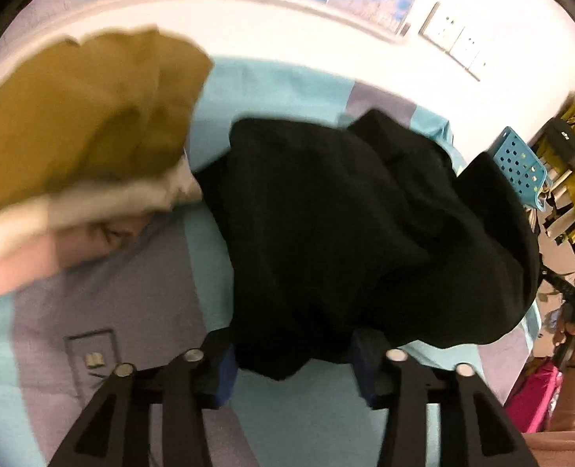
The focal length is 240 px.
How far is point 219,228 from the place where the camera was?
0.177 metres

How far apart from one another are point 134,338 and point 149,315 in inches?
0.75

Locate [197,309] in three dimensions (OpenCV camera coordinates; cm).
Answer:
(-5.8, 4.8, 14.4)

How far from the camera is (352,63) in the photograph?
318 mm

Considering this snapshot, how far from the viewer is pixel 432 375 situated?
2.39 inches

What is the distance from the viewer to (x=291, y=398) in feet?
0.423

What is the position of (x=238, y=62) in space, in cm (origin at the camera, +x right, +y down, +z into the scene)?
(-6.8, -23.8, 27.0)

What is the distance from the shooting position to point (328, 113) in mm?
324

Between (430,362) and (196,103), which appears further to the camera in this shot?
(430,362)

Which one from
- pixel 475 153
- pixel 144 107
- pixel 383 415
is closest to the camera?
pixel 144 107

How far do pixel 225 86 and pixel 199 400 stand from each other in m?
0.350

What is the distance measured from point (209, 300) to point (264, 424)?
0.089 m

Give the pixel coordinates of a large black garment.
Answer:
(351, 234)

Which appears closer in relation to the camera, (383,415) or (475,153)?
(383,415)

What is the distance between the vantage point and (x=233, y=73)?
278mm

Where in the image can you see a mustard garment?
[79, 116]

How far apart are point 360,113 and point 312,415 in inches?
17.71

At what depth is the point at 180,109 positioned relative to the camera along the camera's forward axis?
0.128m

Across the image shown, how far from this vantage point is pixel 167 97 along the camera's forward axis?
11.6 cm
